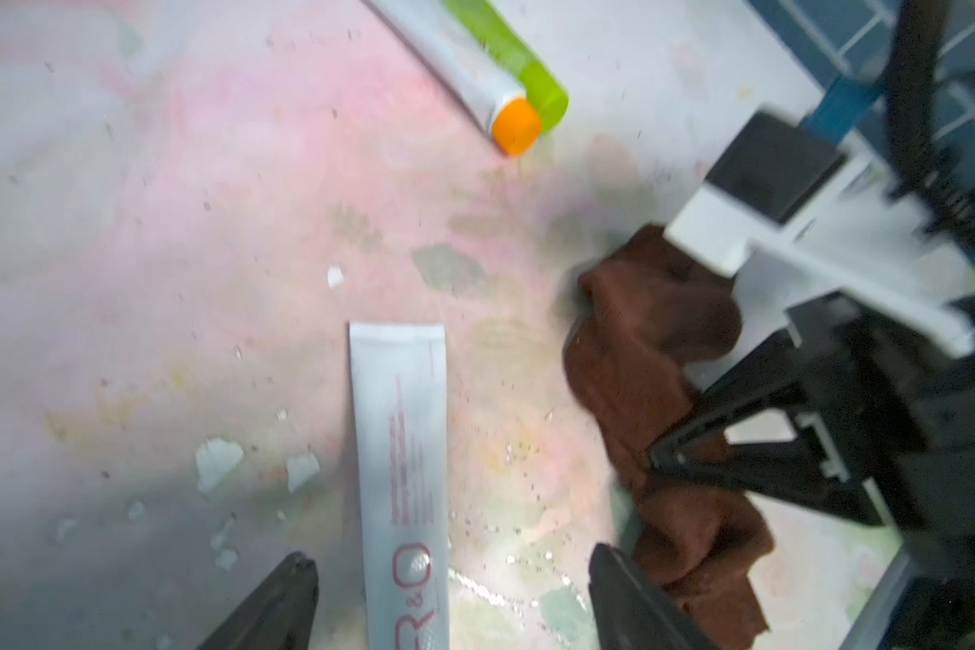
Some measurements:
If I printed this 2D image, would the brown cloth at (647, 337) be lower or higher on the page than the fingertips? Higher
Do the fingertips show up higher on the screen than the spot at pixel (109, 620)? Yes
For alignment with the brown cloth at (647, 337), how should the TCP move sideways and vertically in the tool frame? 10.3 centimeters right, 0.0 centimeters up
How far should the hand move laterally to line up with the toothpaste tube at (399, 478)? 2.6 centimeters left
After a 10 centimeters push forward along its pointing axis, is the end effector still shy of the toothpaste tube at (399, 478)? No
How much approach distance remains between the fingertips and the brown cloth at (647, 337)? 11.3 centimeters
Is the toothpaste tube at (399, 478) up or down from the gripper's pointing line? Down
